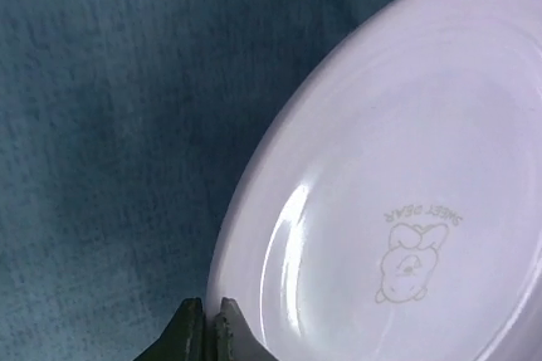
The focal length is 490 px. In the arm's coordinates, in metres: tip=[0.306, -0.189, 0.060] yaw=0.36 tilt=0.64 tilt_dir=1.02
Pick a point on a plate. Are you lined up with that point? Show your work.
Plate: pixel (408, 253)
Going straight down, the gripper lands at: (156, 257)
Gap right in the image: about 0.082 m
Gap up in the image: about -0.001 m
Image right, in the arm's axes = (cos(yaw), sin(yaw)) = (cos(0.36), sin(0.36)) = (0.936, 0.352)
Image up, in the arm's axes = (-sin(yaw), cos(yaw)) = (-0.352, 0.936)
Move = gap right * image right + gap up * image up = 0.082 * (0.936, 0.352) + (-0.001) * (-0.352, 0.936) = (0.077, 0.028) m
Goal = tip + move = (0.306, -0.189) + (0.077, 0.028) = (0.383, -0.161) m
Length of the move = sqrt(0.077^2 + 0.028^2) = 0.082 m
Lined up (within 0.02 m)? 0.082 >= 0.02, so no
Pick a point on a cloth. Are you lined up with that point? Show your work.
Cloth: pixel (33, 122)
Going straight down, the gripper lands at: (156, 257)
Gap right in the image: about -0.035 m
Gap up in the image: about 0.054 m
Image right, in the arm's axes = (cos(yaw), sin(yaw)) = (cos(0.36), sin(0.36)) = (0.936, 0.352)
Image up, in the arm's axes = (-sin(yaw), cos(yaw)) = (-0.352, 0.936)
Move = gap right * image right + gap up * image up = -0.035 * (0.936, 0.352) + 0.054 * (-0.352, 0.936) = (-0.052, 0.038) m
Goal = tip + move = (0.306, -0.189) + (-0.052, 0.038) = (0.254, -0.151) m
Length of the move = sqrt((-0.052)^2 + 0.038^2) = 0.064 m
Lined up (within 0.02 m)? 0.064 >= 0.02, so no
